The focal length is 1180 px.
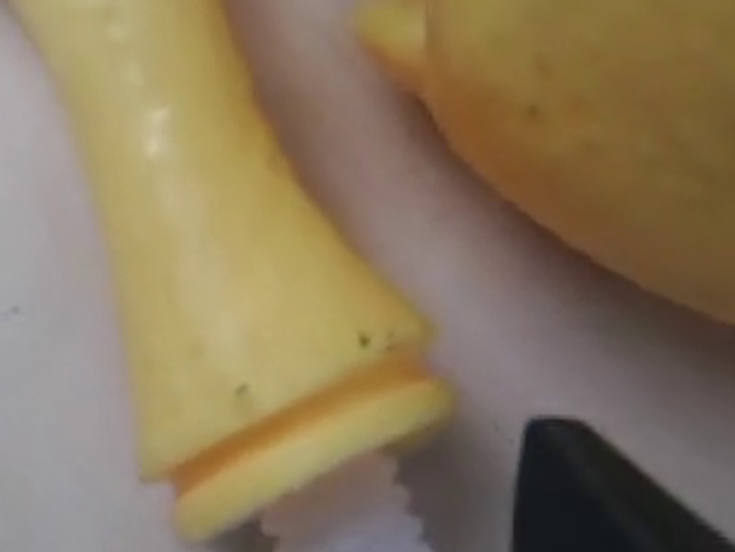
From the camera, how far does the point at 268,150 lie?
0.485ft

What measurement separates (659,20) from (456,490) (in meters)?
0.075

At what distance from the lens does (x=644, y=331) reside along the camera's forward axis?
0.183 m

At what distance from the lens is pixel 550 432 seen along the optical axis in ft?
0.374

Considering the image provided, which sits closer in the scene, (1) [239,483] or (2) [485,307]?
(1) [239,483]

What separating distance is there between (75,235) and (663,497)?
0.319 feet

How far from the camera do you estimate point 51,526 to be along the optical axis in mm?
160

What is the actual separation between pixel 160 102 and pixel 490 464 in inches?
2.78

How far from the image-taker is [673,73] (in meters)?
0.130

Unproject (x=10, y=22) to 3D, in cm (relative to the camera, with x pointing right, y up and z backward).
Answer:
(-5.4, 3.8, -17.4)

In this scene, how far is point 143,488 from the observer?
0.163 metres

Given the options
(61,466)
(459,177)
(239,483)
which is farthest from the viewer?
(459,177)

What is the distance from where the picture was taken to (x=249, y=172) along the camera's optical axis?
0.144 meters

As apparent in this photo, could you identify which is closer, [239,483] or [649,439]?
[239,483]

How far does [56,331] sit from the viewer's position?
165 millimetres

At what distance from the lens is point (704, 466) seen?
17.9cm

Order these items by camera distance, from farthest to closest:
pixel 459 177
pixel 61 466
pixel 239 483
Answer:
pixel 459 177 > pixel 61 466 > pixel 239 483

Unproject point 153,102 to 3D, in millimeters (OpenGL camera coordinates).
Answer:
(-27, 21, -144)

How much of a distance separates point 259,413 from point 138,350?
19 mm

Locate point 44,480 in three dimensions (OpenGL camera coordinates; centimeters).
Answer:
(-4.4, -2.8, -16.1)

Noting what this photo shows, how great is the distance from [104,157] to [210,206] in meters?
0.016

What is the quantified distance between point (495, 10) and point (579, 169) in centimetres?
2.2

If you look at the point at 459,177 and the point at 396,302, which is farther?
the point at 459,177
